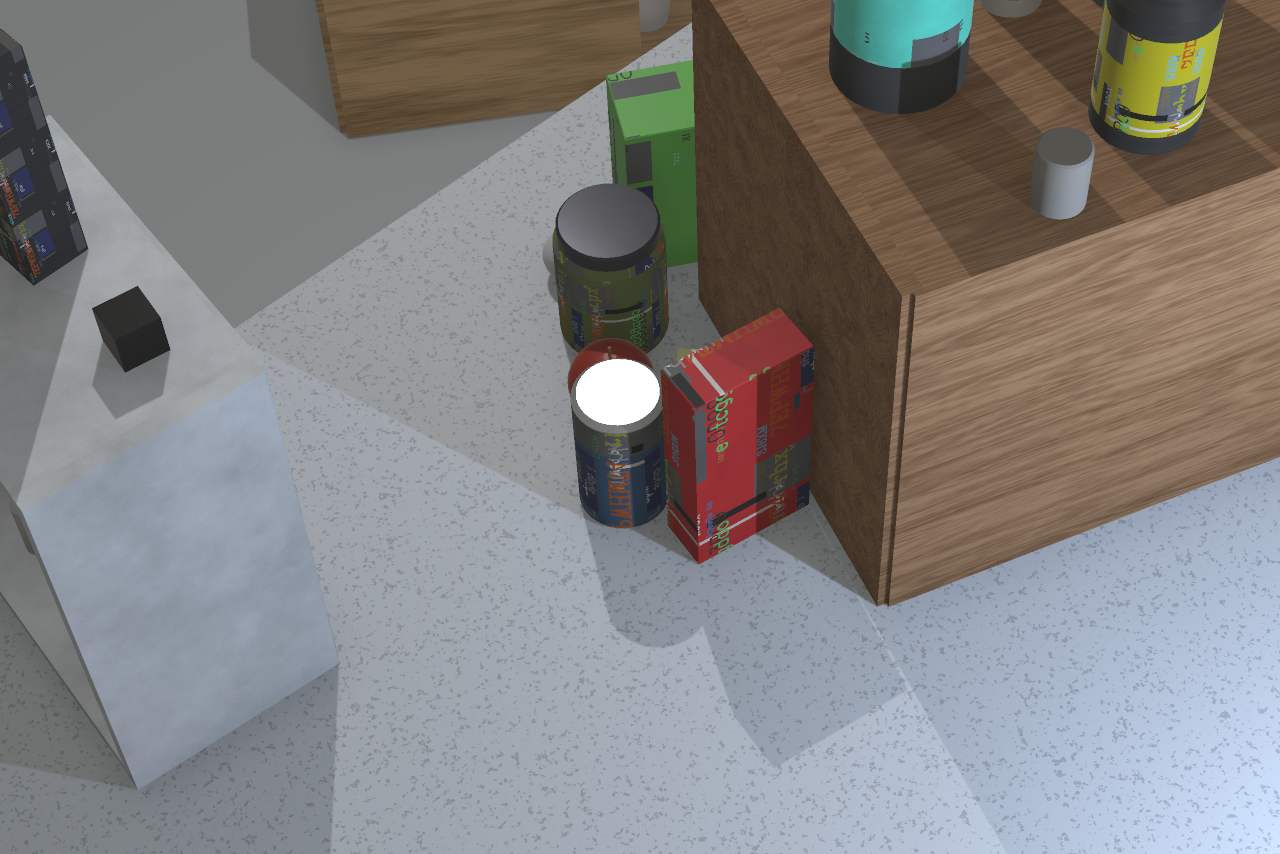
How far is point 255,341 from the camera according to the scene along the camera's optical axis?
6.073 ft

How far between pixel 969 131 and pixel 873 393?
0.577 ft

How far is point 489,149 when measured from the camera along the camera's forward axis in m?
3.023

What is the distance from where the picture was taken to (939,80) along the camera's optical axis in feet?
4.897

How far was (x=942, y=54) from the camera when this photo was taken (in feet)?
4.840

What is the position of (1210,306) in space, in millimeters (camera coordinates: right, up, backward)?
(370, 78, -1557)

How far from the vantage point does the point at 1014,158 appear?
1481 millimetres

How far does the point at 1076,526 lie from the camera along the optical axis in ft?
5.597

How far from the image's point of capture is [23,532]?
1.699m

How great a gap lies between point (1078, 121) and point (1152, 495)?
1.108 feet

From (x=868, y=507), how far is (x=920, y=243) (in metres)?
0.246

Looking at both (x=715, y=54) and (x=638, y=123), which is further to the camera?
(x=638, y=123)

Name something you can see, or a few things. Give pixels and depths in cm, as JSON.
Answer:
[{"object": "block", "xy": [131, 329], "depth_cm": 139.8}, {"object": "box", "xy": [738, 434], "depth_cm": 161.8}]

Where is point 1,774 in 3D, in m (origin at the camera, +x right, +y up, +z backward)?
(-0.434, -0.236, -1.628)

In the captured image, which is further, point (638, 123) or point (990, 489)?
point (638, 123)

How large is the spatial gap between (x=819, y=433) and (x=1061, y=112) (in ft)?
0.981

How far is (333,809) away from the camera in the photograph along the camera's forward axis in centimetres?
160.3

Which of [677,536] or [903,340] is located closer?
[903,340]
